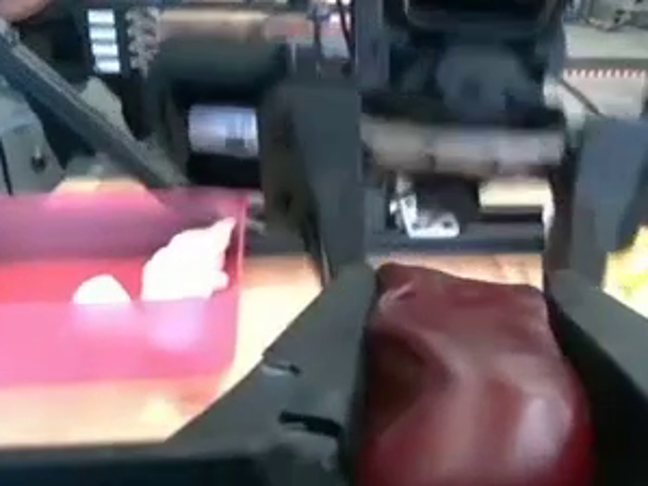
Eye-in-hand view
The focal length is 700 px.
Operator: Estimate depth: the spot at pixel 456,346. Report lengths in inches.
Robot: Depth: 3.3 in.
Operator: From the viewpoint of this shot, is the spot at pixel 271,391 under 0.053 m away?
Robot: Nope.
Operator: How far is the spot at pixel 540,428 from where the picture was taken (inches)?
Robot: About 3.0 in from the camera.
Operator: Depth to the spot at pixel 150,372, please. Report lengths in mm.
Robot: The spot at pixel 150,372 sits about 516 mm away.
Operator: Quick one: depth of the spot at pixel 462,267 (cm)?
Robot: I'd estimate 65.0 cm.
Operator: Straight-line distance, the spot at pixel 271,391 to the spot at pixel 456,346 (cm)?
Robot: 2.5 cm
